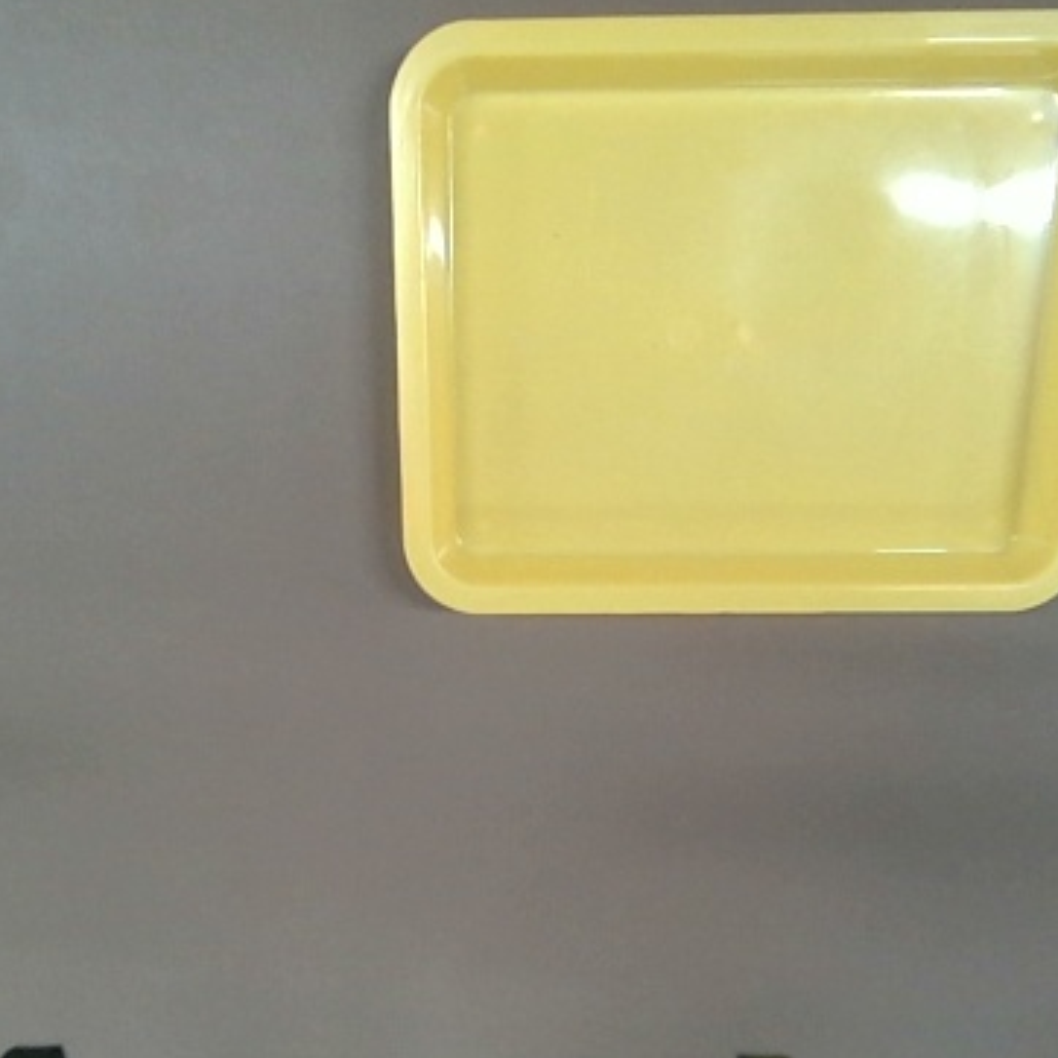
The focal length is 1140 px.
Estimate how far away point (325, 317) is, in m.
0.55
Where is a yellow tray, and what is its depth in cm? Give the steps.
Location: (761, 290)
Edge pixels: (770, 20), (774, 610)
Size in pixels = √((774 − 770)² + (610 − 20)²) = 590 px
True size ≈ 26.6 cm
Depth = focal length × true size / size in pixels = 1140 × 26.6 / 590 = 51.4 cm
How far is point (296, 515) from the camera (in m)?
0.58
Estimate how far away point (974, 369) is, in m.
0.55
